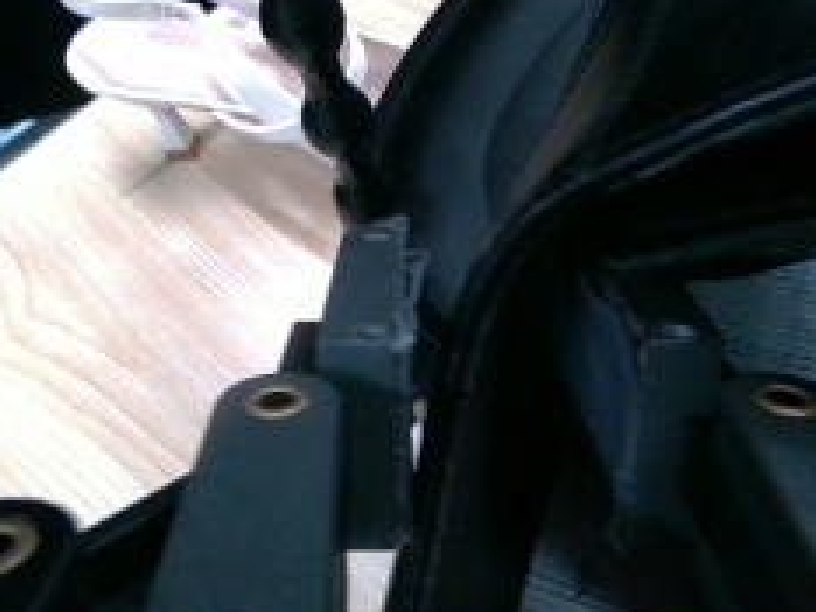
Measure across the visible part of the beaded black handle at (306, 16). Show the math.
True size ≈ 1.6 cm
Edge pixels: (261, 30), (341, 6)
Size in pixels = √((341 - 261)² + (30 - 6)²) = 84 px
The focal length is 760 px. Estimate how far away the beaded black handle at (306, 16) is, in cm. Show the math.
Depth = focal length × true size / size in pixels = 760 × 1.6 / 84 = 14.5 cm
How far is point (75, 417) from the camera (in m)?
0.305
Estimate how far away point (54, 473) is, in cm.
29.2
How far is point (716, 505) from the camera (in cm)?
6.9
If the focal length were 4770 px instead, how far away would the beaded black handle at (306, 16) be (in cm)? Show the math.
Depth = focal length × true size / size in pixels = 4770 × 1.6 / 84 = 90.9 cm
